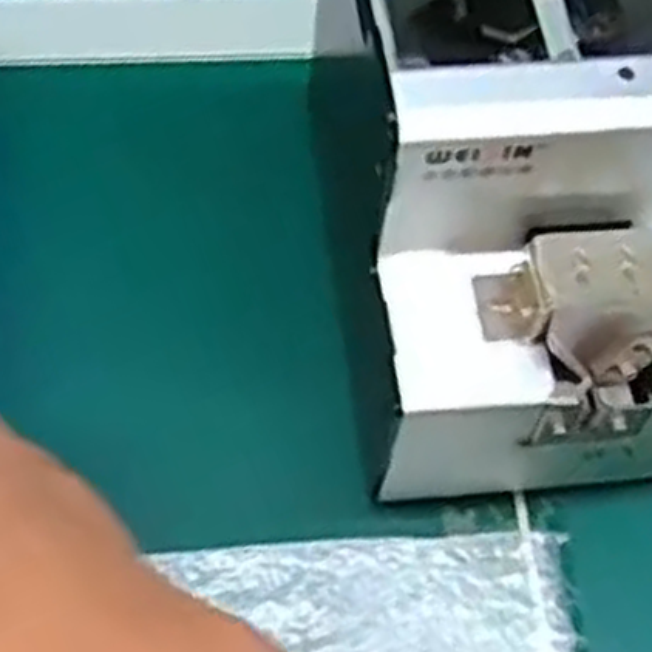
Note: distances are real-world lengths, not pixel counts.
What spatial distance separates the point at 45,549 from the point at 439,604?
16.0 cm

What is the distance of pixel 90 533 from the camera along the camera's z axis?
31.7 cm

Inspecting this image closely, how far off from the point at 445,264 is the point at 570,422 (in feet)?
0.208

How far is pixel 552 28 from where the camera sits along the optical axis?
14.77 inches

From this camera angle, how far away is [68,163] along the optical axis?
1.703 ft

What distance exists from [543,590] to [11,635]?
0.199 m

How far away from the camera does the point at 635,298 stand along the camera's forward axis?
365 mm

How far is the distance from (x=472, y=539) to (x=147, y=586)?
5.78 inches

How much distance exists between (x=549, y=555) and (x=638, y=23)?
7.41 inches

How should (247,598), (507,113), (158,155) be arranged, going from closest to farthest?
(507,113) < (247,598) < (158,155)

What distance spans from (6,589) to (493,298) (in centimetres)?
17.8

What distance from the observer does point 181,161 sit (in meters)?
0.522

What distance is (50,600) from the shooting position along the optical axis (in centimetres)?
29.7

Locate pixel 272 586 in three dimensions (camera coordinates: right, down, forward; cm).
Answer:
(-1.8, 8.9, 41.2)

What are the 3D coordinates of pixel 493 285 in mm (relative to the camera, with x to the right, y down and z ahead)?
(54, -13, 387)

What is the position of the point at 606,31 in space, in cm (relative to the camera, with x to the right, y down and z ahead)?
(10.1, -10.6, 43.3)

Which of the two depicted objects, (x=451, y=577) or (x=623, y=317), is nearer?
(x=623, y=317)

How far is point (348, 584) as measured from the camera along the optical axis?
416 mm

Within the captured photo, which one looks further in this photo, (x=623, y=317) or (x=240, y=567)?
(x=240, y=567)

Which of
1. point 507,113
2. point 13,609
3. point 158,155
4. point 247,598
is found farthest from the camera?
point 158,155

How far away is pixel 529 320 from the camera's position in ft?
1.216

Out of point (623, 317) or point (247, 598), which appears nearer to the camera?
point (623, 317)

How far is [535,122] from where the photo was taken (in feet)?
1.156
